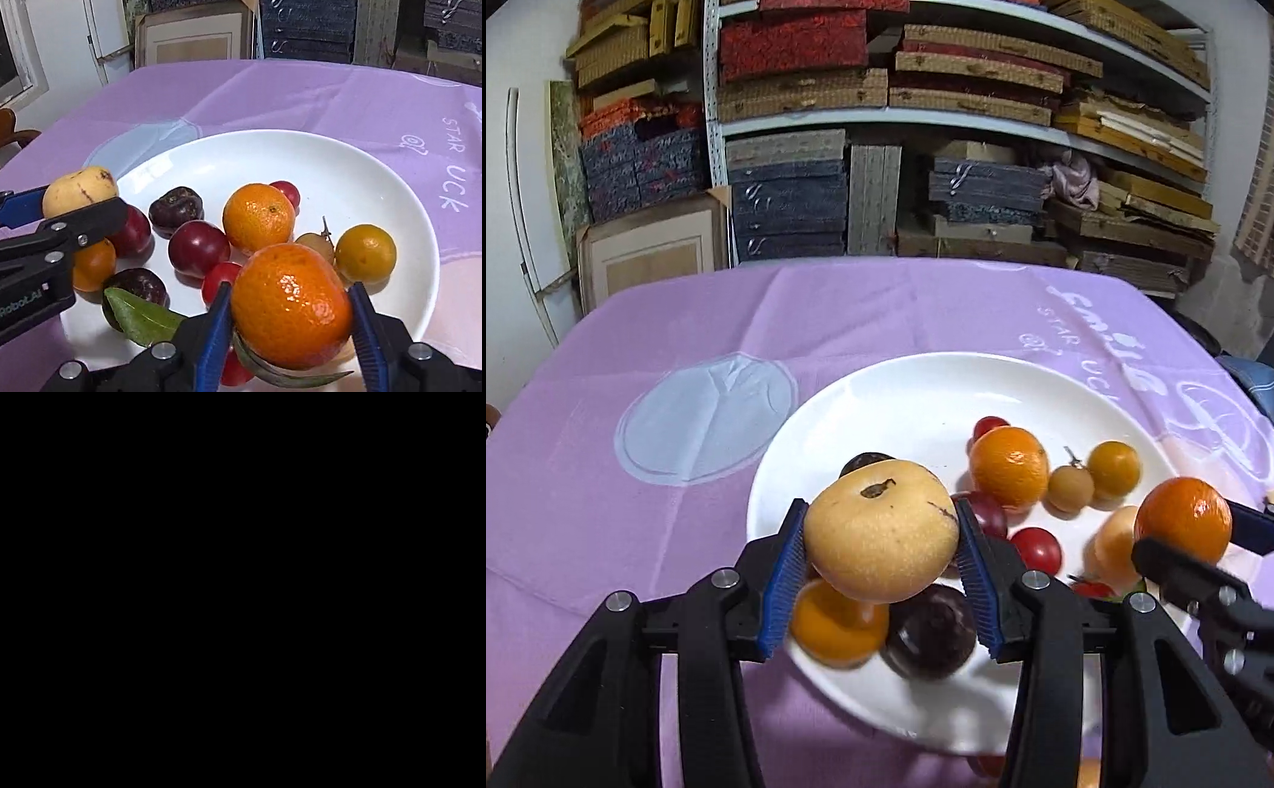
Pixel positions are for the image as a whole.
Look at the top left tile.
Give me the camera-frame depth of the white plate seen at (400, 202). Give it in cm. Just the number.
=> 20.8
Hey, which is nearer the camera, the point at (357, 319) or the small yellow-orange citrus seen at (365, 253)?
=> point at (357, 319)
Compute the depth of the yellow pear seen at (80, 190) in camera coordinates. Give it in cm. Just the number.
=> 15.1
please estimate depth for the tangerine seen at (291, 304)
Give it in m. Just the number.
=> 0.092
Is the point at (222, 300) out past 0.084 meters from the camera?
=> yes
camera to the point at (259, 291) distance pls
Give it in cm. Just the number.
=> 9.9
